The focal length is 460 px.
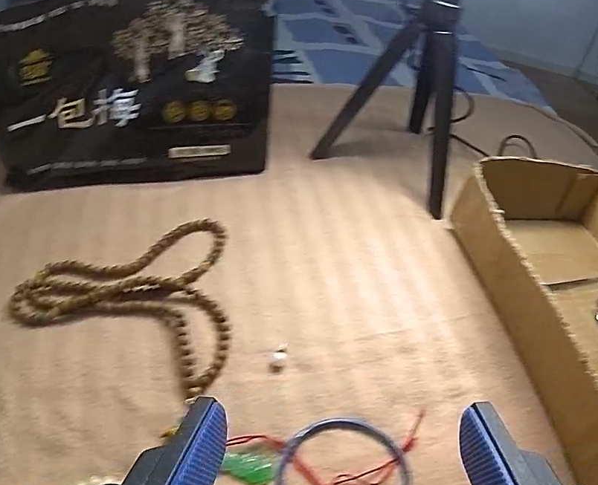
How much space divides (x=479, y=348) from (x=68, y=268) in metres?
0.282

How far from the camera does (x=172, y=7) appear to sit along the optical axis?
0.292 m

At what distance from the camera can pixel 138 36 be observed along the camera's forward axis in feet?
0.992

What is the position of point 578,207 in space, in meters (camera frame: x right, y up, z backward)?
(0.265, 0.040, -0.381)

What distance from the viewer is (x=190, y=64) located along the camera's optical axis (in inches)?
12.77

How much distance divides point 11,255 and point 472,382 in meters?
0.332

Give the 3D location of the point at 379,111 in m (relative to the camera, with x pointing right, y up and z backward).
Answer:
(0.087, 0.146, -0.489)

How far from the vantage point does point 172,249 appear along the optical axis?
1.026 feet

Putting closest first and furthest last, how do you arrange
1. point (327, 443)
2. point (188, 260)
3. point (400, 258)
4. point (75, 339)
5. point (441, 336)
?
point (327, 443) → point (75, 339) → point (441, 336) → point (188, 260) → point (400, 258)

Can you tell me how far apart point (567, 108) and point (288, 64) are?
141.3cm

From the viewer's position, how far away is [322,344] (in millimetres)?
272

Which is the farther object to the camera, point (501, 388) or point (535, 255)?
point (535, 255)

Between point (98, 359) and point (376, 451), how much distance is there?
0.551 ft

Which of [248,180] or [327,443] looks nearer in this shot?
[327,443]

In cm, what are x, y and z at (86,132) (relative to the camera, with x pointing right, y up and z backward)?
(-17.1, 9.1, -33.5)

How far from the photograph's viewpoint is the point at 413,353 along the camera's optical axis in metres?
0.273

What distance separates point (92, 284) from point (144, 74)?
0.161 meters

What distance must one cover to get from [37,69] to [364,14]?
688mm

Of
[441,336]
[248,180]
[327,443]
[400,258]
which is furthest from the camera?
[248,180]

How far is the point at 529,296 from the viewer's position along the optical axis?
9.96 inches

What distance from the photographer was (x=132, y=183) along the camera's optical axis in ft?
1.182

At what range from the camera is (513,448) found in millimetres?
85

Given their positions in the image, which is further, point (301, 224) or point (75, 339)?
point (301, 224)
